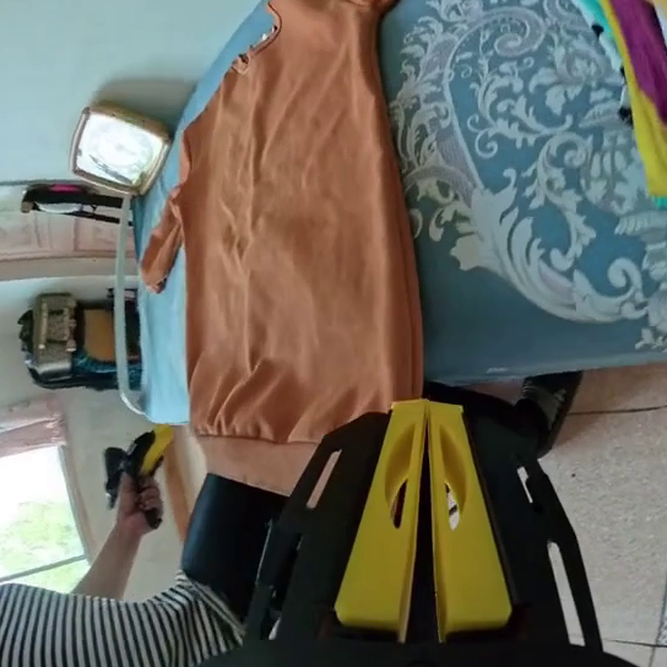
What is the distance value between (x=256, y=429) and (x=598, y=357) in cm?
33.7

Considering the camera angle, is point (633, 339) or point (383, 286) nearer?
point (633, 339)

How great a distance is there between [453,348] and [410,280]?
61 mm

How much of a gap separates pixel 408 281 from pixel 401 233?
40mm

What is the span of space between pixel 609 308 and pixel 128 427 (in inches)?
128.44

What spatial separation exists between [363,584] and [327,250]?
0.306 meters

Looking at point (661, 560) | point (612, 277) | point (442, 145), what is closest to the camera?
point (612, 277)

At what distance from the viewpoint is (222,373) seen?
1.619 ft

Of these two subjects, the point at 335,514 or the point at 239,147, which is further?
the point at 239,147

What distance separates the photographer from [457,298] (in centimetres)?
23.2

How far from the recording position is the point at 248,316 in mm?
455

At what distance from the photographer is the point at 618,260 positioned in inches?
5.89

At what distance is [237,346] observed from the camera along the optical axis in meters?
0.486

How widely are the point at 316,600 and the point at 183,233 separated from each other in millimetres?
731

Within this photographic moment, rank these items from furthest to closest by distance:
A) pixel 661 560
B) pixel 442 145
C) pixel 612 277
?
pixel 661 560
pixel 442 145
pixel 612 277

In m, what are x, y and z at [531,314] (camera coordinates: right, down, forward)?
(0.124, -0.017, 0.198)

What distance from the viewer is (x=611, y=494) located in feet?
1.585

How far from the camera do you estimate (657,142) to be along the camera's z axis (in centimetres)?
9.7

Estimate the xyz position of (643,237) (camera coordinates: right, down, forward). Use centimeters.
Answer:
(16.2, -6.5, 13.8)

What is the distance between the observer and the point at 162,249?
2.668 ft

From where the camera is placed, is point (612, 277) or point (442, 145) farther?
point (442, 145)

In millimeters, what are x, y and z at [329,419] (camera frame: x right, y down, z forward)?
(-5, 72, 288)

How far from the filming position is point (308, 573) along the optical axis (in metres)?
0.059
